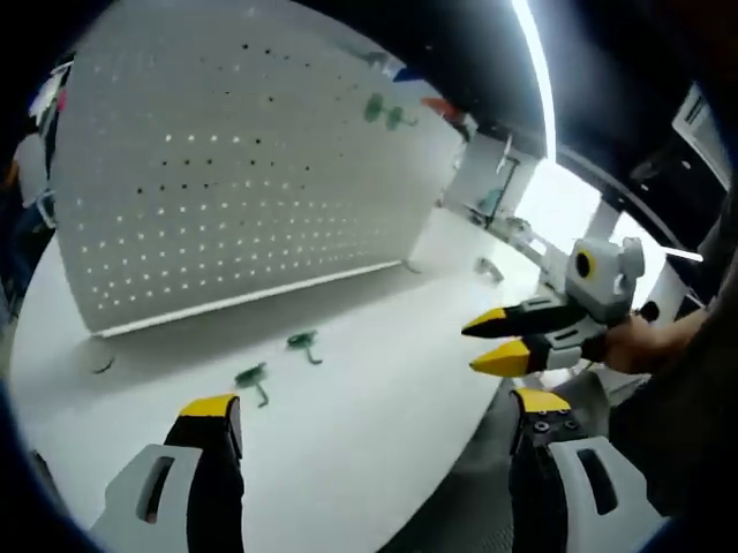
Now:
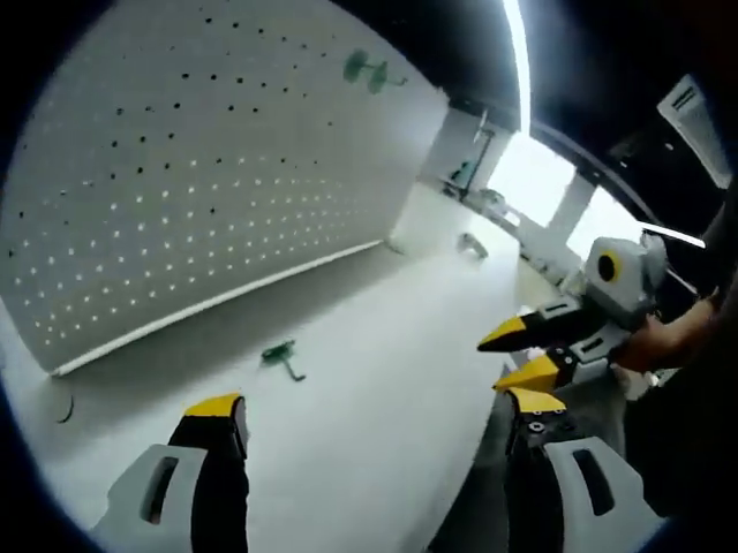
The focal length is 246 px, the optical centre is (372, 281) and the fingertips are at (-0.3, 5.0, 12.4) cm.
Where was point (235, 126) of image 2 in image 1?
[265, 157]
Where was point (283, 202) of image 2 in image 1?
[302, 221]
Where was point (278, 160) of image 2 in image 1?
[299, 187]
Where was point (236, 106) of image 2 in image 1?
[267, 141]
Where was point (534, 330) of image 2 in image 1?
[514, 319]
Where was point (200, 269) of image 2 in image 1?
[227, 271]
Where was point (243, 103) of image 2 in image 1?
[273, 139]
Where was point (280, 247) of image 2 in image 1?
[299, 259]
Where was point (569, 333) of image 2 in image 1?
[547, 325]
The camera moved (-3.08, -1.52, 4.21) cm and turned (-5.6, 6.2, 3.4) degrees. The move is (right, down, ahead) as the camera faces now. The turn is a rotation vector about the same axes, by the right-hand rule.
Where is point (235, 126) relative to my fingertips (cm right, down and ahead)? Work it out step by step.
In image 1: (265, 157)
Lens distortion: too large to triangulate
Depth: about 16.1 cm
Right of the camera: about -12.2 cm
Down from the camera: about -13.9 cm
From the fingertips = (right, down, depth) - fingertips = (-12.2, -13.9, 16.1) - (-0.3, 5.0, 12.4) = (-11.9, -18.9, 3.7) cm
Between the fingers? no
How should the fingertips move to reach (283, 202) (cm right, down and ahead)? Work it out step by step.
In image 1: (302, 221)
Lens distortion: too large to triangulate
Depth: about 27.1 cm
Right of the camera: about -10.8 cm
Down from the camera: about -9.6 cm
From the fingertips = (right, down, depth) - fingertips = (-10.8, -9.6, 27.1) - (-0.3, 5.0, 12.4) = (-10.5, -14.6, 14.7) cm
Between the fingers? no
